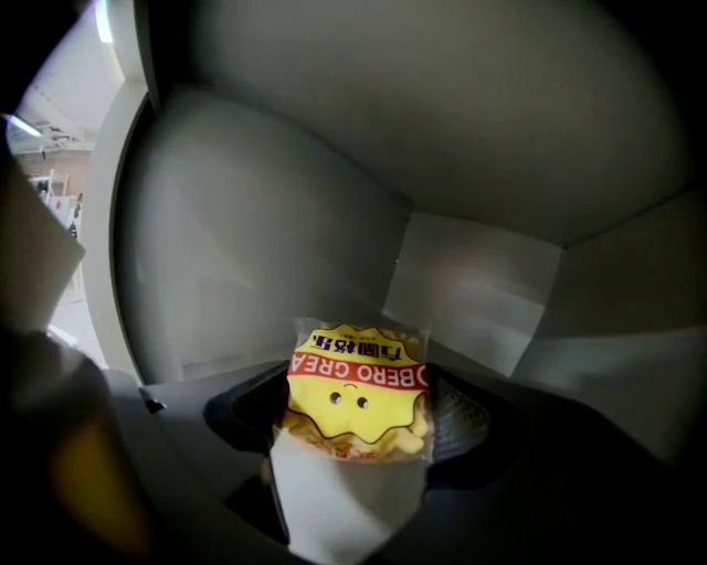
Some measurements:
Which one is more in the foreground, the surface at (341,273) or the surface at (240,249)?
the surface at (240,249)
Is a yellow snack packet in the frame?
yes
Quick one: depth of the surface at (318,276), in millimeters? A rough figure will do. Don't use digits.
two hundred two millimetres
